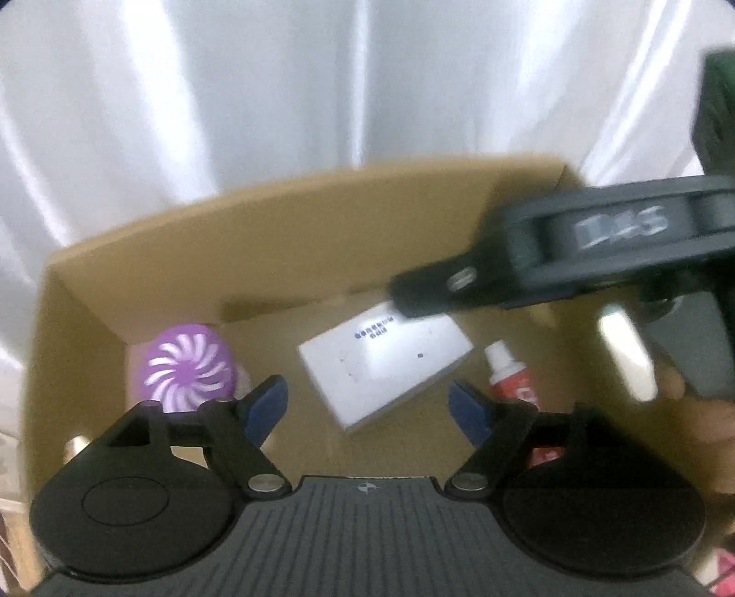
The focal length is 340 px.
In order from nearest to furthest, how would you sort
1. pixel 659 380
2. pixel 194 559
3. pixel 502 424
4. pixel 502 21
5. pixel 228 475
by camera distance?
1. pixel 194 559
2. pixel 228 475
3. pixel 502 424
4. pixel 659 380
5. pixel 502 21

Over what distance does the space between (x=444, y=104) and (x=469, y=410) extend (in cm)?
31.9

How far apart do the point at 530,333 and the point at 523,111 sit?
25.4 cm

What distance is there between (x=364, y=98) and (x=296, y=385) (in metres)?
0.28

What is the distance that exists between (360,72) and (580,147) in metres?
0.35

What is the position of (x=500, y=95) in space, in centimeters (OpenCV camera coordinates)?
(13.6, -21.8, 29.6)

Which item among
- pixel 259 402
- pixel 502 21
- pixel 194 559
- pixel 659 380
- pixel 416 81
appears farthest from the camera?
pixel 416 81

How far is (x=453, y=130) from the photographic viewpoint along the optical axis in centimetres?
33.7

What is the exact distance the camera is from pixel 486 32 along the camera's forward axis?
23.4cm

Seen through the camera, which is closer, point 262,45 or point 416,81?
point 262,45

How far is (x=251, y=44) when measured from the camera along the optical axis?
204mm

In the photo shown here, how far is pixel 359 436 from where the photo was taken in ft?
0.73

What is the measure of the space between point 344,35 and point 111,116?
0.22 metres

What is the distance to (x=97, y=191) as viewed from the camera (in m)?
0.26

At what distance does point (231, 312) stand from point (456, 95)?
301mm

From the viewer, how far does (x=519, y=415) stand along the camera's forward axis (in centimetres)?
8.8

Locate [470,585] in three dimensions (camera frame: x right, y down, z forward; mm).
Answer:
(14, 42, 35)

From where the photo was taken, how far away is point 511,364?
0.762 feet

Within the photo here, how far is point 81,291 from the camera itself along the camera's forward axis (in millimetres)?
167

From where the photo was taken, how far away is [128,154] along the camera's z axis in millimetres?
238

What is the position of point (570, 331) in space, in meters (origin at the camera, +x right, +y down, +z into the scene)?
(0.174, 0.027, 0.262)

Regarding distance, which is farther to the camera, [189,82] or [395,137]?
[395,137]
